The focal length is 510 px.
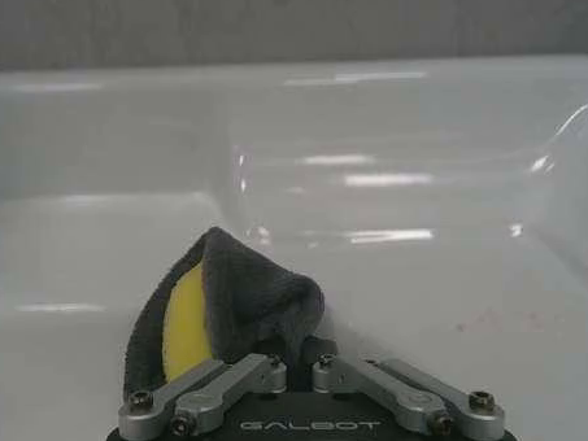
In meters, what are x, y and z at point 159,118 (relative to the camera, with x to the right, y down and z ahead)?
(-0.081, -0.061, 0.299)

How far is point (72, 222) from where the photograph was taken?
0.301m

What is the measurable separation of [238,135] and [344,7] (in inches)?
3.85

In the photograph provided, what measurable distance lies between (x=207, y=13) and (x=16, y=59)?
118mm

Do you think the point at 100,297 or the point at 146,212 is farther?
the point at 146,212

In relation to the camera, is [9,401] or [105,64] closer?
[9,401]

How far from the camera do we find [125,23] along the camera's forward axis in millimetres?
291

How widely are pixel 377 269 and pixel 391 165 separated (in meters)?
0.071

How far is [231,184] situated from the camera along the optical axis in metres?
0.311

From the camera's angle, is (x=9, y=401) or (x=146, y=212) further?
(x=146, y=212)

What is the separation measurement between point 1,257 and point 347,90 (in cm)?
22.4

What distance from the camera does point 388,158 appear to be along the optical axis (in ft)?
1.046

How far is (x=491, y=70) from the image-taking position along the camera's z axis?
315mm

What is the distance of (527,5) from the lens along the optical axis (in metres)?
0.313

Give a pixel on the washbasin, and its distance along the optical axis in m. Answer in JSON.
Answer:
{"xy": [443, 165], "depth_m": 0.323}

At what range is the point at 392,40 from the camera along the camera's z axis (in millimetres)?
315

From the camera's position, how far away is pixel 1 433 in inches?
8.65

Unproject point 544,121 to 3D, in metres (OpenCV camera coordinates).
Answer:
(0.155, -0.061, 0.320)

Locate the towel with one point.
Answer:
[244, 296]
